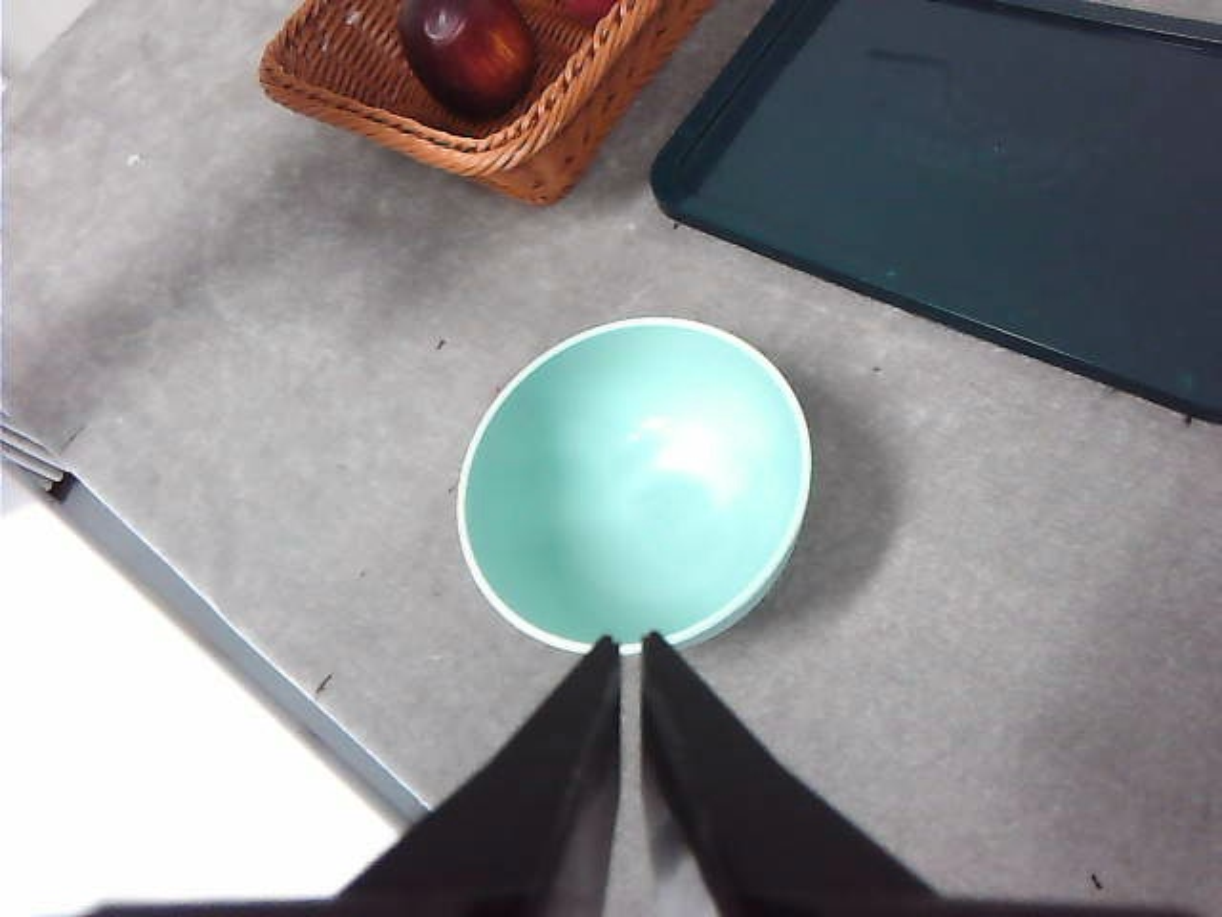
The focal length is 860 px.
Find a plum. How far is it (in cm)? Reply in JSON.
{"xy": [464, 48], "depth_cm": 40.7}
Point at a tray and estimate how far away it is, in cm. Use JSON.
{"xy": [974, 174], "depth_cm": 35.1}
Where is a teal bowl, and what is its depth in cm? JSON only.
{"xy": [634, 482], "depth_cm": 34.1}
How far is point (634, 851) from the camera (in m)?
0.284
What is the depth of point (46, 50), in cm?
65.8
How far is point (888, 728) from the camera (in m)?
0.277
